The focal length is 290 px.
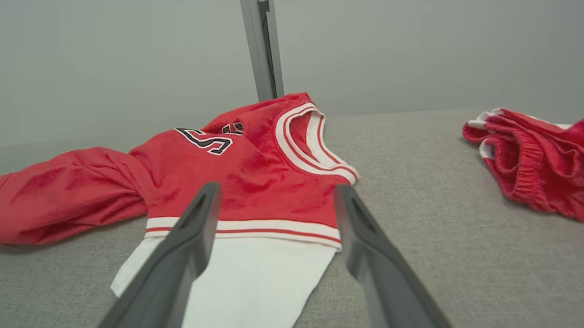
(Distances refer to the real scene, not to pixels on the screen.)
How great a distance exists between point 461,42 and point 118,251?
27.03 inches

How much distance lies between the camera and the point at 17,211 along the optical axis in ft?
0.769

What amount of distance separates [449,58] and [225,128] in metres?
0.524

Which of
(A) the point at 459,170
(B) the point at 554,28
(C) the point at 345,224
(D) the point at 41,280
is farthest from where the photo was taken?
(B) the point at 554,28

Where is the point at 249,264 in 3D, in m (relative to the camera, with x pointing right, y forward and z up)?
(-0.031, 0.205, -0.074)

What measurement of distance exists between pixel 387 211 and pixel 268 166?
12.4 cm

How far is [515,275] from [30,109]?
3.525ft

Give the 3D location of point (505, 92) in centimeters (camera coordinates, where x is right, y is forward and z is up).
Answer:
(47.0, 64.1, 15.7)

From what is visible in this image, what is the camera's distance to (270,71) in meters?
0.673

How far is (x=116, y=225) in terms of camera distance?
0.834 ft

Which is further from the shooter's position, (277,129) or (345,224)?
(277,129)

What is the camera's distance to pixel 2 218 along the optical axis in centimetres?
22.8

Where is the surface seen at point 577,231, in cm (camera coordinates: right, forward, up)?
(21.4, 21.1, -5.0)

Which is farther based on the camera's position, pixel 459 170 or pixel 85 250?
pixel 459 170

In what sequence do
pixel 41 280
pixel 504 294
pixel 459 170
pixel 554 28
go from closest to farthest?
pixel 504 294 < pixel 41 280 < pixel 459 170 < pixel 554 28

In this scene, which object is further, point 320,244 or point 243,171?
point 243,171

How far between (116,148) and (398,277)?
0.437 meters

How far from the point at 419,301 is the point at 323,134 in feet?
0.996

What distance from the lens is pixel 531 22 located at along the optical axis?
22.03 inches

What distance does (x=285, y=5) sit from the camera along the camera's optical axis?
57.9 centimetres

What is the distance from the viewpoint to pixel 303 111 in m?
0.362

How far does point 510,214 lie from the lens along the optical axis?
0.230 meters

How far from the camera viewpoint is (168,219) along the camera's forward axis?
229 millimetres
